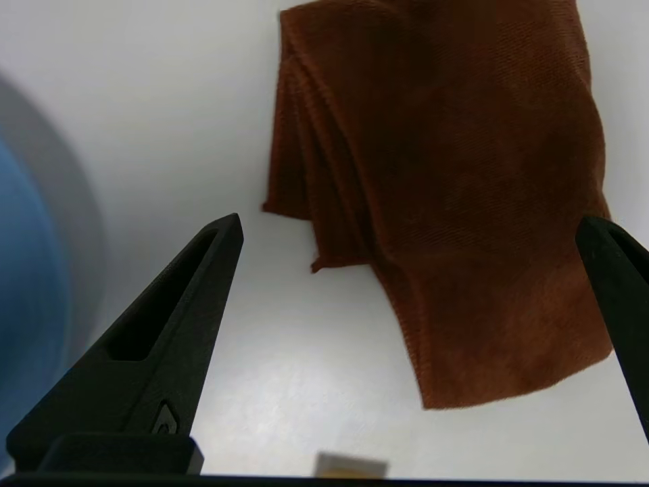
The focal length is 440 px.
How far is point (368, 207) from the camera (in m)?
0.204
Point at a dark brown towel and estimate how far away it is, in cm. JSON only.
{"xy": [437, 159], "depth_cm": 19.6}
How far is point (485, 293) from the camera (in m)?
0.200
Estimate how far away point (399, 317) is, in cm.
21.2
